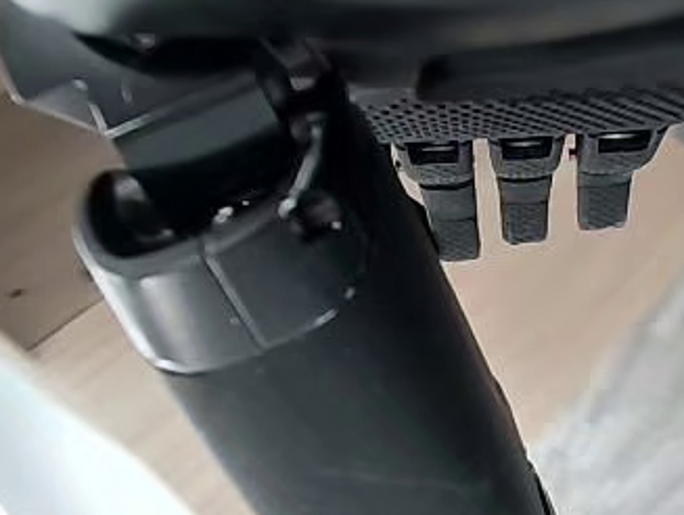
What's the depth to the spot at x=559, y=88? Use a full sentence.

In this image, the depth of the spot at x=559, y=88 is roughly 0.065 meters.

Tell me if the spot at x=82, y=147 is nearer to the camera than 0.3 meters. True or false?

false

